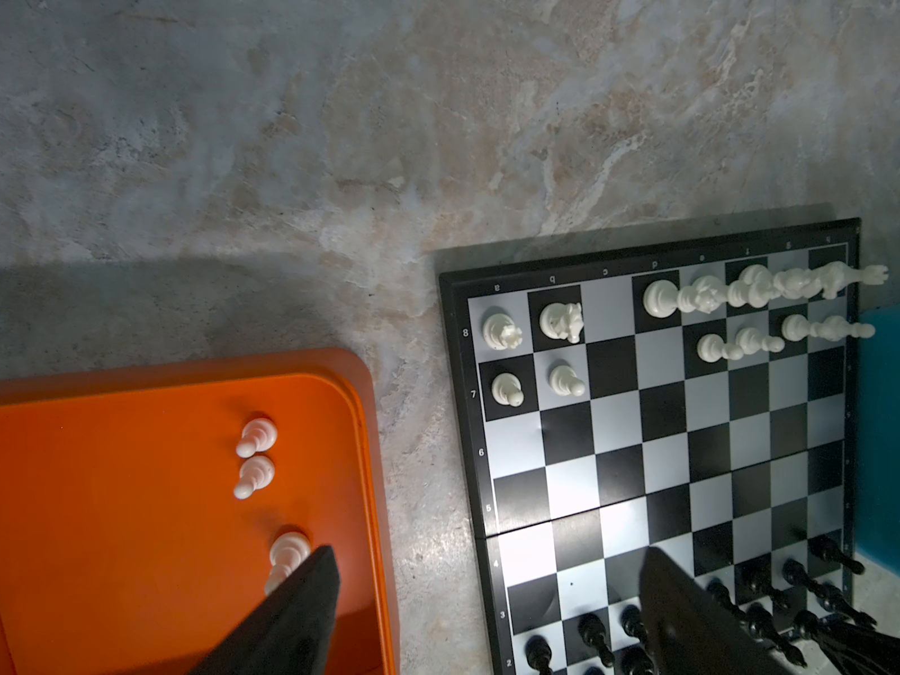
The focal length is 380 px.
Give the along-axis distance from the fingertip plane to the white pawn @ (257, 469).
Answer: 86 mm
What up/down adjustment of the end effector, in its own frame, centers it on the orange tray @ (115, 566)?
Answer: 91 mm down
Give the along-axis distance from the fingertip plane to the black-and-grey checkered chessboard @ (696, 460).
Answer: 124 mm
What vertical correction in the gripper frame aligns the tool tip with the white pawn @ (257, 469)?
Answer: 51 mm down
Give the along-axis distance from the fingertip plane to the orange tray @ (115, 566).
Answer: 66 mm
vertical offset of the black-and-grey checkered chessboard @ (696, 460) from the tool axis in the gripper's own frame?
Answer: 82 mm down
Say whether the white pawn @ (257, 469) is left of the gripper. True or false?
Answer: true
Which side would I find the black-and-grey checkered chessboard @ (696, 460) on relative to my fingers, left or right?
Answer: right
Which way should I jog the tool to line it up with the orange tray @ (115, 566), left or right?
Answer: left
